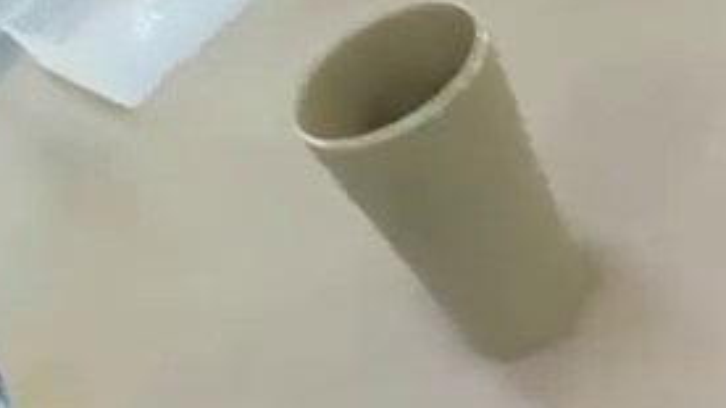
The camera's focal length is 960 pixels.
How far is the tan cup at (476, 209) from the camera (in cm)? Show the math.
Real size: about 17.0 cm
Endpoints: (357, 31), (562, 337)
Size in the image = sqrt((562 - 357)^2 + (337 - 31)^2) = 368 px
Depth = focal length * real size / size in the image = 960 * 17.0 / 368 = 44.3 cm
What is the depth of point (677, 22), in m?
0.547
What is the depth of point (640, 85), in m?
0.527
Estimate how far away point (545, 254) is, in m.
0.407
